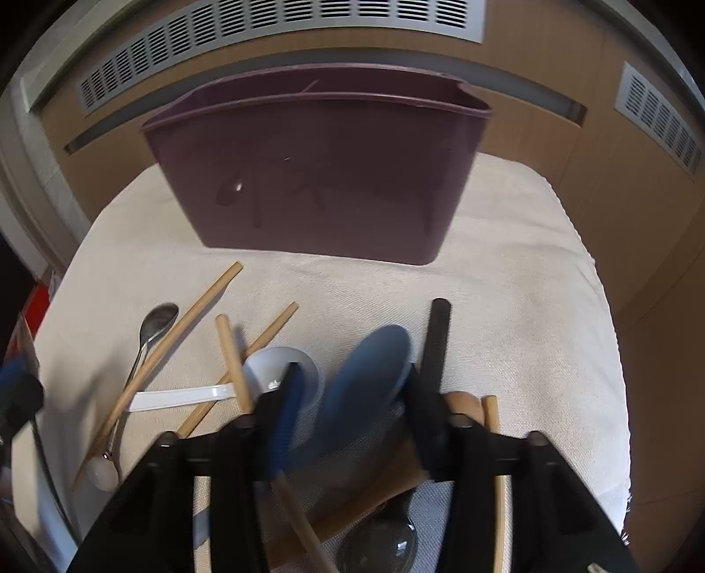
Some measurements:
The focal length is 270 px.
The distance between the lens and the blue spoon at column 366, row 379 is 11.3 cm.
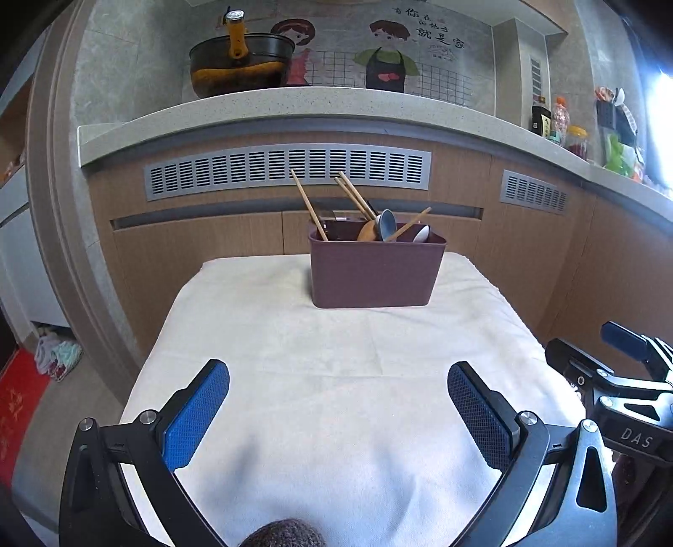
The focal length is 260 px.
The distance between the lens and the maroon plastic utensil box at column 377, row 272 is 33.6 cm.
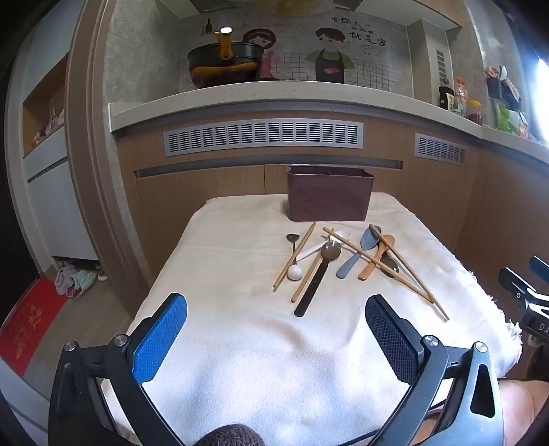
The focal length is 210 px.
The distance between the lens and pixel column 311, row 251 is 34.2 cm.
